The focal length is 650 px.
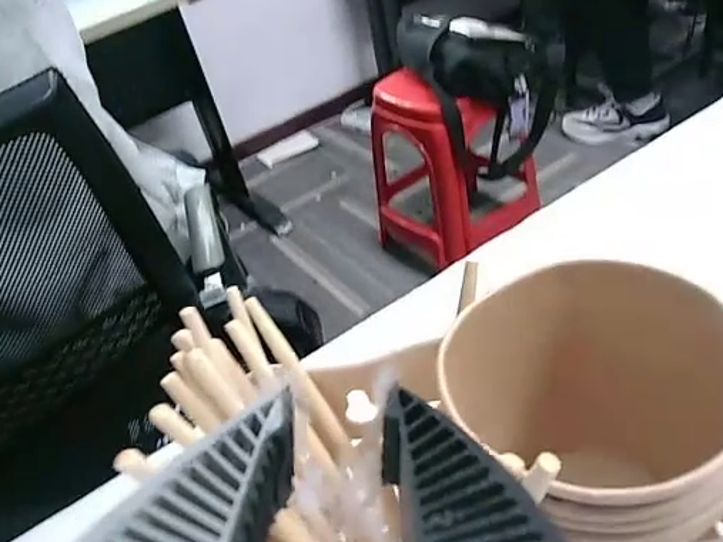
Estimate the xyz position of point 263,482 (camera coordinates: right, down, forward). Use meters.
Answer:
(-0.016, 0.033, 0.102)

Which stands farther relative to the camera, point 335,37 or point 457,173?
point 335,37

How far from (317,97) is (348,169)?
1.269 ft

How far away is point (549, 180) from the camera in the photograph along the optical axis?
163.4 centimetres

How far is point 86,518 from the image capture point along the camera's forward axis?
347mm

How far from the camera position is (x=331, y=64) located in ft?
6.883

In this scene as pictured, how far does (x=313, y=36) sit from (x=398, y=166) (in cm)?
59.5

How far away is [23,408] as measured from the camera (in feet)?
1.958

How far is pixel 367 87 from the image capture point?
220.6 centimetres

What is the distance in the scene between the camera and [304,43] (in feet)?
6.579

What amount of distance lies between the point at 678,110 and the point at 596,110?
20.0cm

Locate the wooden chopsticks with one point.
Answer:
[218,355]

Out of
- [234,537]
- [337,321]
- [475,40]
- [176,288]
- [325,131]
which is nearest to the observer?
[234,537]

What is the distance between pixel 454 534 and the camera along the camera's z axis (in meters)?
0.088

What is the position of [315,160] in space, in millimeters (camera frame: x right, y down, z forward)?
(-136, -330, 1933)

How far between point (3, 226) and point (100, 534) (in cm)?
48.3

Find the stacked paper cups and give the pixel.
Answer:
(601, 371)

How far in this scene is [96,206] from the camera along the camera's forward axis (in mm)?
522
